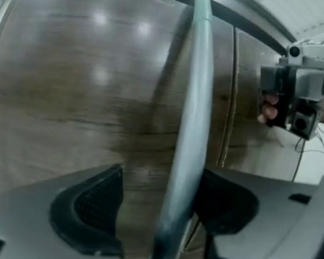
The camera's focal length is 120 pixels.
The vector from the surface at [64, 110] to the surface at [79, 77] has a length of 44 mm.
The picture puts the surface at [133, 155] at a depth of 161 mm.
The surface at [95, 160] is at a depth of 147 mm.
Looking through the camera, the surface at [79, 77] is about 123 mm away.
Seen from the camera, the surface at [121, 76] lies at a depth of 137 mm.
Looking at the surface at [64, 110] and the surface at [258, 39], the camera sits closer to the surface at [64, 110].
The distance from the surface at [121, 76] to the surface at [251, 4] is 297 mm.
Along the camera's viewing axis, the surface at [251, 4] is 141 mm out.
